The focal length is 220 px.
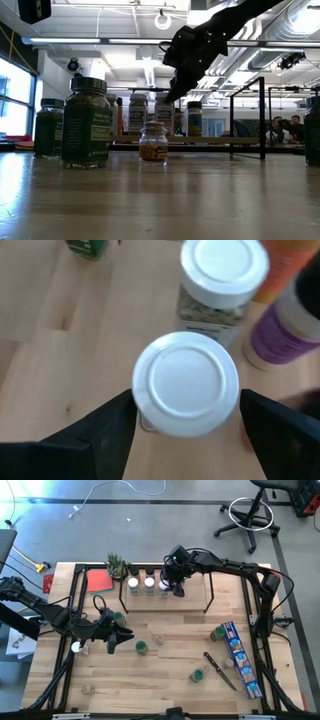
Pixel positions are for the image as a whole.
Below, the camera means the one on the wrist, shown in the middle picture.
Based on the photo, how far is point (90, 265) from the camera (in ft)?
0.975

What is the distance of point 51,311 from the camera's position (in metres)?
0.276

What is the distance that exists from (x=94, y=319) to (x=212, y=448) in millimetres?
199

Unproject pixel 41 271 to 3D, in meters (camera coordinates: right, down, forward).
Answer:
(-0.160, -0.120, 0.297)

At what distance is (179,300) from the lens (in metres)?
0.133

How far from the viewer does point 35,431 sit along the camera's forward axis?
0.230 m

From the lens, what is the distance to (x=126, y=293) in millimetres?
230

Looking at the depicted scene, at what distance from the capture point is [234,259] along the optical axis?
10.8cm

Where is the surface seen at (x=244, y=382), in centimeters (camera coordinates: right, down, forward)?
(7.8, 2.1, 19.6)

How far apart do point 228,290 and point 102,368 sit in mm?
139

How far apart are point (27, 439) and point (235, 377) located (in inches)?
9.15

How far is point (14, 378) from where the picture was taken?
0.250 m

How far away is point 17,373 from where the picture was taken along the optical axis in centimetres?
25.1

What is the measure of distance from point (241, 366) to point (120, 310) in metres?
0.132

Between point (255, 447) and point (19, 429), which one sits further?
point (19, 429)

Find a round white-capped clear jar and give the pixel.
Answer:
(186,384)

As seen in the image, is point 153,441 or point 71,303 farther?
point 71,303

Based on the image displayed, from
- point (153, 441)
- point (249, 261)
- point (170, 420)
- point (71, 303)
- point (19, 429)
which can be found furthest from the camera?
point (71, 303)
